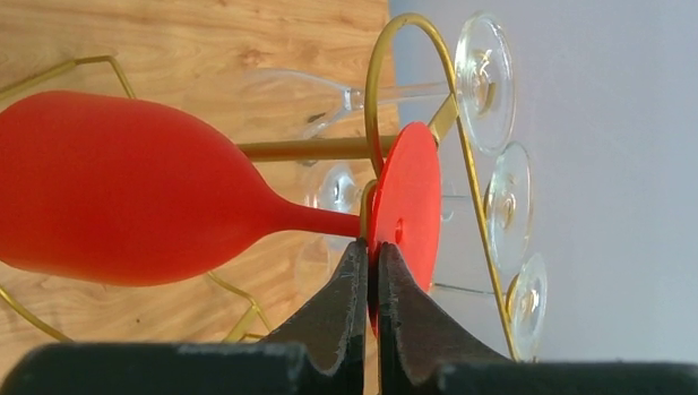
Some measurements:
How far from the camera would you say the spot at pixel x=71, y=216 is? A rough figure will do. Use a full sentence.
The distance between the lens and the spot at pixel x=71, y=216 is 0.16 metres.

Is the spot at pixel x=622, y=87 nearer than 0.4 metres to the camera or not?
No

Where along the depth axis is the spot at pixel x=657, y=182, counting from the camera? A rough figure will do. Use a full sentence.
The camera sees the spot at pixel x=657, y=182 at a depth of 0.73 metres.

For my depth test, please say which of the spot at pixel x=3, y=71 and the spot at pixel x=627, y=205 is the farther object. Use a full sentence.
Of the spot at pixel x=3, y=71 and the spot at pixel x=627, y=205, the one with the larger depth is the spot at pixel x=627, y=205.

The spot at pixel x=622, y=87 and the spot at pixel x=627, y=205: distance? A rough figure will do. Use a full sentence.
The spot at pixel x=622, y=87 and the spot at pixel x=627, y=205 sit about 0.19 metres from each other.

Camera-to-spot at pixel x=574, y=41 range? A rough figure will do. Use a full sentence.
The z-distance from the camera to the spot at pixel x=574, y=41 is 0.75 metres.

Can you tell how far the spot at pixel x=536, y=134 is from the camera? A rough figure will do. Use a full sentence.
In camera coordinates, the spot at pixel x=536, y=134 has a depth of 0.81 metres.

